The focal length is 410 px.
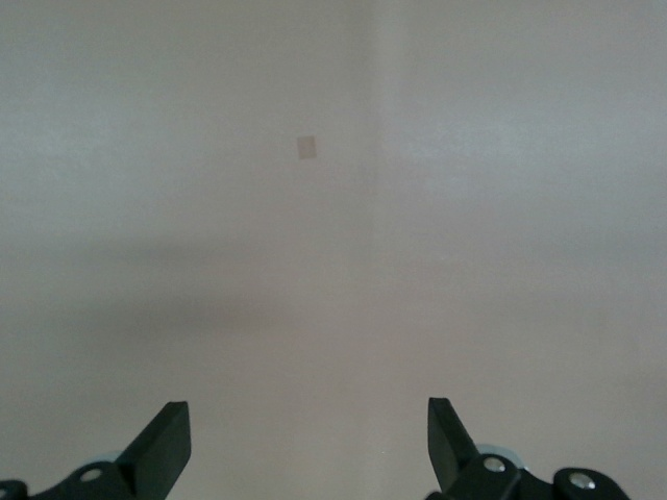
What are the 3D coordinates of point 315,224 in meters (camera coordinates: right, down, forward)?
(-0.030, -0.042, 0.560)

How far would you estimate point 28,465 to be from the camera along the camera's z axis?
606 mm

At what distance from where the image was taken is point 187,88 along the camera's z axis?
0.522 m

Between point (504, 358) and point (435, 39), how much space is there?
0.464m

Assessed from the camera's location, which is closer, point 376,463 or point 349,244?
point 349,244

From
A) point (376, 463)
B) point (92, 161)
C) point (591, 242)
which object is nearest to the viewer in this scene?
point (92, 161)

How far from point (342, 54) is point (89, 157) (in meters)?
0.362

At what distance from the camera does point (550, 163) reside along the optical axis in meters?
0.557

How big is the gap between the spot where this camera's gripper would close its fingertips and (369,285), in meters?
0.418

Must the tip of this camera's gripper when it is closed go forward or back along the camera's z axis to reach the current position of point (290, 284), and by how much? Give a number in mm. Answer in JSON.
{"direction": "forward", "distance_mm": 410}

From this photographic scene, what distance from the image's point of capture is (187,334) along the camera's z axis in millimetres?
581

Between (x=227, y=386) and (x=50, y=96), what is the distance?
0.459m

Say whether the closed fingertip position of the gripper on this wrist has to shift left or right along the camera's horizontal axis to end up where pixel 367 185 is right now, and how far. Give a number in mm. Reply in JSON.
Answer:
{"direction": "right", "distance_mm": 52}

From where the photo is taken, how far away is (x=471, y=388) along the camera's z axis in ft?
2.011

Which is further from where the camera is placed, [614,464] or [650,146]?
[614,464]

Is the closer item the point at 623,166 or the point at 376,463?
the point at 623,166

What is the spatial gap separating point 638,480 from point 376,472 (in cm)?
42.8

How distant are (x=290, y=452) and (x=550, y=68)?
667 mm

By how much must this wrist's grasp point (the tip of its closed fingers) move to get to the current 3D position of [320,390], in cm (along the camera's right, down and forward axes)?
(-1.4, 14.1, 44.0)

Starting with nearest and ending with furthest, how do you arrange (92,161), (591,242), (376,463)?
(92,161)
(591,242)
(376,463)

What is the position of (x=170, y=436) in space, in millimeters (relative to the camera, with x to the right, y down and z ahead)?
(-55, 60, 133)

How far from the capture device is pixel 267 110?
0.531 m

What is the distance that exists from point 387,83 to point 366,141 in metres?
0.078

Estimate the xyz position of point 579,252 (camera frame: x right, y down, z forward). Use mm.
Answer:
(353, -3, 582)

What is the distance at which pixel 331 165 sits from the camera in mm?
547

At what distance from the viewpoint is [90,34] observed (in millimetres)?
507

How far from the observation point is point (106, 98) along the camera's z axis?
0.521 metres
